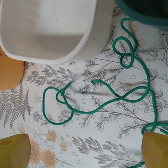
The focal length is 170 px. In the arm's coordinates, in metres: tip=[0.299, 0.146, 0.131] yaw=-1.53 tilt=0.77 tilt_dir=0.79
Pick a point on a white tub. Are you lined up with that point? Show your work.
White tub: at (53, 12)
Going straight down, the gripper lands at: (143, 116)
Offset right in the image ≈ -0.131 m
Offset up in the image ≈ 0.157 m
Image right, in the arm's axes = (cos(yaw), sin(yaw)) = (cos(-1.53), sin(-1.53)) = (0.041, -0.999)
Image up, in the arm's axes = (-sin(yaw), cos(yaw)) = (0.999, 0.041)
Move = offset right × image right + offset up × image up = -0.131 × (0.041, -0.999) + 0.157 × (0.999, 0.041) = (0.151, 0.137) m
Goal = tip + move = (0.299, 0.146) + (0.151, 0.137) = (0.450, 0.283) m
Length of the move = √(0.151² + 0.137²) = 0.204 m
Lined up (within 0.02 m)? 0.204 ≥ 0.02, so no
